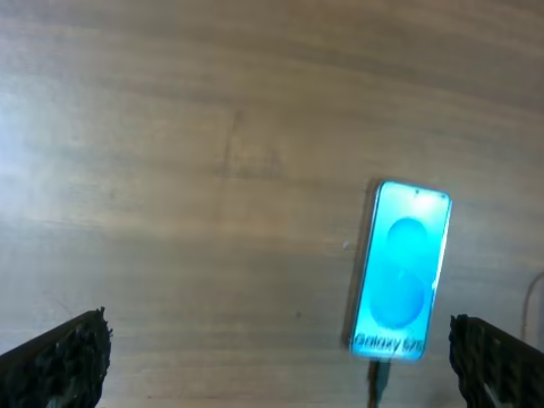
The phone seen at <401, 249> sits 23.5 cm from the gripper's fingertips.
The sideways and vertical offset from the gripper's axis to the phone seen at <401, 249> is 9.7 cm to the right and 9.8 cm down.
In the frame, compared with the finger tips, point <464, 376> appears lower.
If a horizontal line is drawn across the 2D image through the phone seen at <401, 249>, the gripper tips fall below it.
